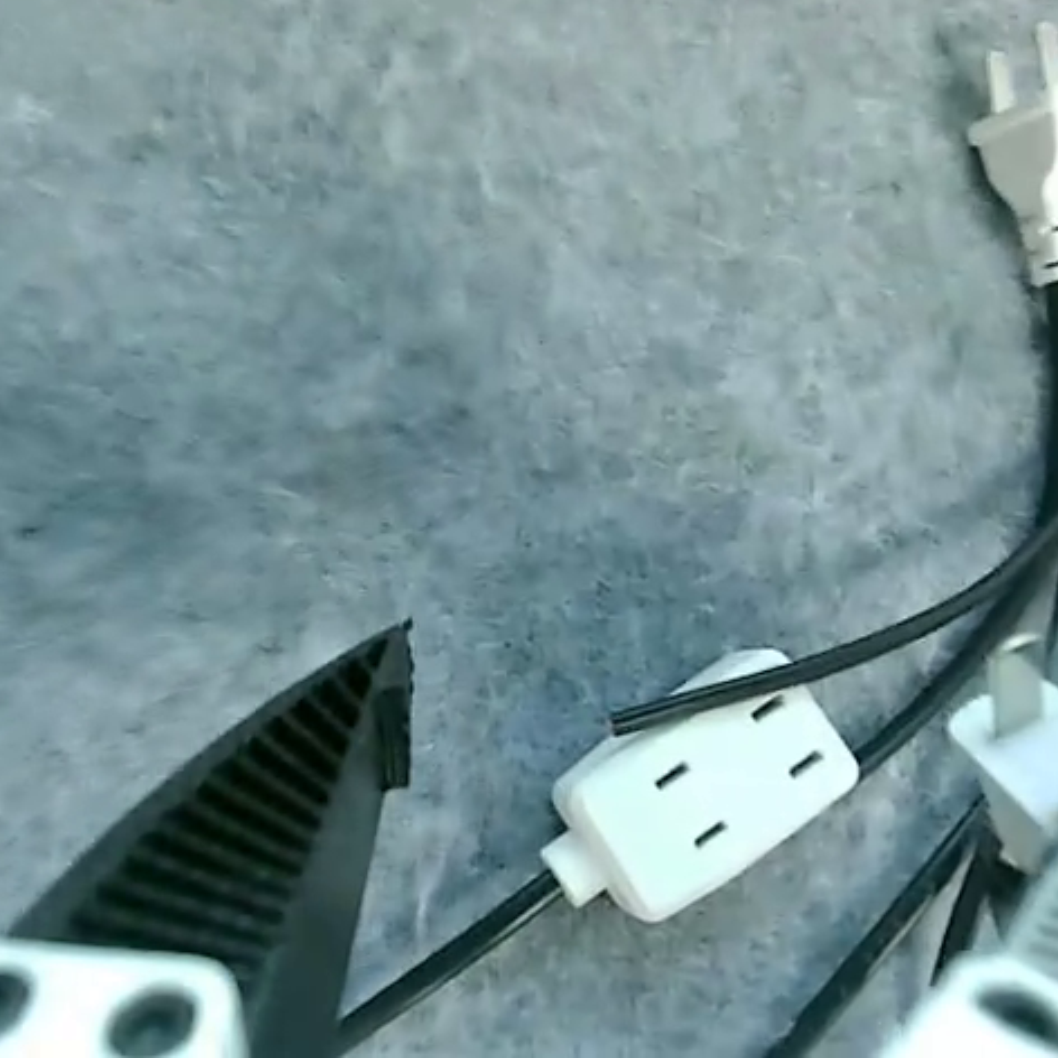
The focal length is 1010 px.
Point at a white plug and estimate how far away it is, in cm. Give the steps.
Pixel: (673, 810)
Endpoints: (559, 880), (821, 711)
Size in the image = √((821 − 559)² + (880 − 711)²) = 312 px
Real size ≈ 5.5 cm
Distance = focal length × real size / size in the image = 1010 × 5.5 / 312 = 17.8 cm
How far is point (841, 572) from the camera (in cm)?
19.7
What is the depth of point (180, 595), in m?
0.242
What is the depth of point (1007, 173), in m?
0.211
